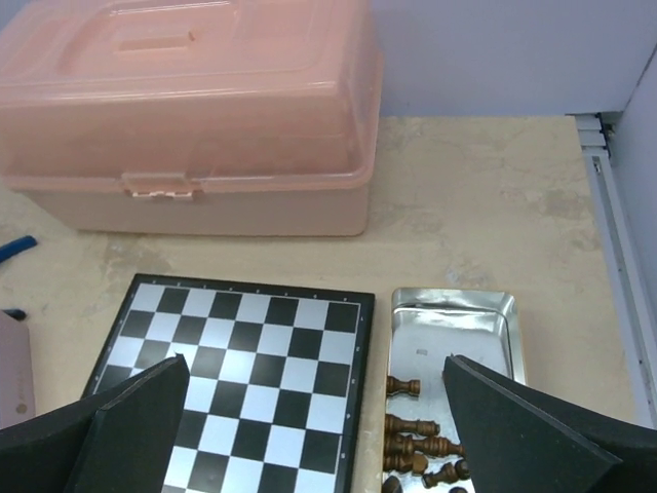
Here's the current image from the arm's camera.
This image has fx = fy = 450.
What distance lies between the board at (271, 341) and the tips of the gripper? Roughly is fine. Tell me briefly.

31 centimetres from the fingertips.

Distance from the jaw tips to the pink box at (171, 115) along the approach axis? Roughly is fine. Tell me briefly.

29 centimetres forward.

how far left or right do the fingers have to go to be in line with the pink box at (171, 115)
Roughly is fine. Tell me briefly.

Probably 13 centimetres to the left.

So is the metal tin at (450, 320) left of the fingers, or right of them? Tell me briefly.

That's right.

